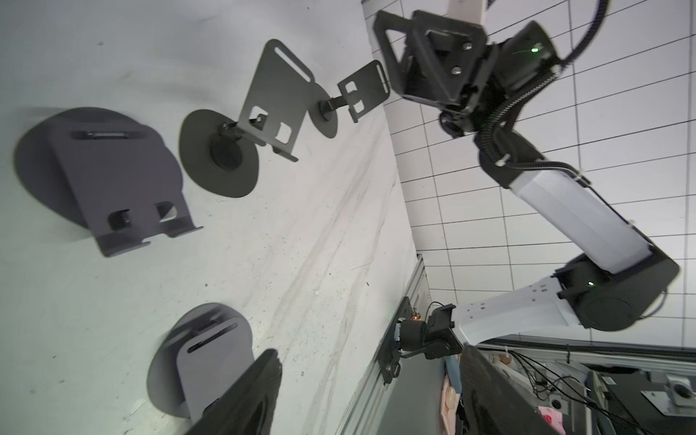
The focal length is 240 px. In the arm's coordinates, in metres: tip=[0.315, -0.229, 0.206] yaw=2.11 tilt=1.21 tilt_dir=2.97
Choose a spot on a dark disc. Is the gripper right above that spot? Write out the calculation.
Dark disc: at (218, 159)
Spot straight below the gripper: (360, 356)
Offset right in the image ~ 0.024 m (measured parallel to the ground, though from here the point appears left of the landing spot)
Offset up in the image ~ 0.150 m
Image right, in the arm's axes = (cos(yaw), sin(yaw)) = (cos(2.11), sin(2.11)) = (-0.513, 0.858)
Image up, in the arm's axes = (-sin(yaw), cos(yaw)) = (-0.858, -0.513)
Move = offset right * image right + offset up * image up = 0.024 * (-0.513, 0.858) + 0.150 * (-0.858, -0.513) = (-0.141, -0.056) m
Goal = tip + move = (0.315, -0.229) + (-0.141, -0.056) = (0.174, -0.285) m
Distance to move = sqrt((-0.141)**2 + (-0.056)**2) = 0.152 m
Lined up (within 0.02 m)? 0.152 >= 0.02, so no
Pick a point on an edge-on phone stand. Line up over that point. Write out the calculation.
Edge-on phone stand: at (98, 166)
Spot straight below the gripper: (360, 356)
Offset right in the image ~ -0.055 m
Offset up in the image ~ 0.099 m
Image right, in the arm's axes = (cos(yaw), sin(yaw)) = (cos(2.11), sin(2.11)) = (-0.513, 0.858)
Image up, in the arm's axes = (-sin(yaw), cos(yaw)) = (-0.858, -0.513)
Move = offset right * image right + offset up * image up = -0.055 * (-0.513, 0.858) + 0.099 * (-0.858, -0.513) = (-0.057, -0.098) m
Goal = tip + move = (0.315, -0.229) + (-0.057, -0.098) = (0.258, -0.327) m
Distance to move = sqrt((-0.057)**2 + (-0.098)**2) = 0.113 m
Already lined up (within 0.02 m)? 0.113 >= 0.02, so no
